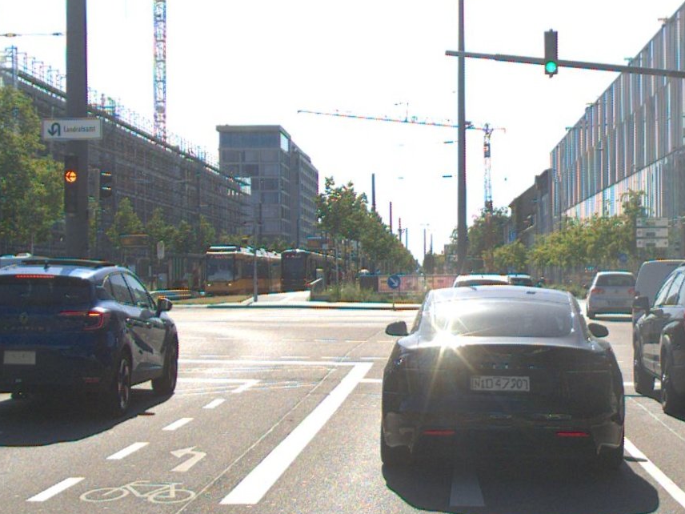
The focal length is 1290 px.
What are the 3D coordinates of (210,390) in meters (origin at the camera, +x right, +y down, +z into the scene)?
(-1.70, 1.66, 17.10)

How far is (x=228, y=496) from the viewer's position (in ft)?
30.2

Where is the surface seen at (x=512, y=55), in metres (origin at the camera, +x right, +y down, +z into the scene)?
(3.40, -3.84, 25.74)

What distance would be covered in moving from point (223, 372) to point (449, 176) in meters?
41.7

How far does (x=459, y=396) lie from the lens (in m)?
9.42

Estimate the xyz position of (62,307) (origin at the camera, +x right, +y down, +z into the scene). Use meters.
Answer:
(-2.85, 0.49, 13.73)

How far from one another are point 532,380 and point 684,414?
18.6 feet

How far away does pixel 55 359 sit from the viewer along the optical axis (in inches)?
528

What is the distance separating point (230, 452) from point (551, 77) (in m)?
15.6

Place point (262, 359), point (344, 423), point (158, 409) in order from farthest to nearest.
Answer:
point (262, 359) > point (158, 409) > point (344, 423)

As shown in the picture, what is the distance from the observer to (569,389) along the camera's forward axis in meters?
9.48

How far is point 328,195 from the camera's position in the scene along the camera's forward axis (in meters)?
67.3

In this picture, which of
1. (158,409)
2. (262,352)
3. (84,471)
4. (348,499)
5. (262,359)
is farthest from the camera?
(262,352)

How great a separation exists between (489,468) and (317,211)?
5778cm

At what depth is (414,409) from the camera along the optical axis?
960 cm

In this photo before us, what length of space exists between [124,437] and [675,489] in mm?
5433

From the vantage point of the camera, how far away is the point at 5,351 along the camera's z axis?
1349 centimetres

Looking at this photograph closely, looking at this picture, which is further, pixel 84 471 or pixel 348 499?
pixel 84 471

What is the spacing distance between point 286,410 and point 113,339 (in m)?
2.20

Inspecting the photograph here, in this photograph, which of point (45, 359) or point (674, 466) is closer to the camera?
point (674, 466)

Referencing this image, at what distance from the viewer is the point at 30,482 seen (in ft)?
32.0

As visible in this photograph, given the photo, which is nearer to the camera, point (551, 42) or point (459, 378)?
point (459, 378)

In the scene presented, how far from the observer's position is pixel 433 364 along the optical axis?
9.67m
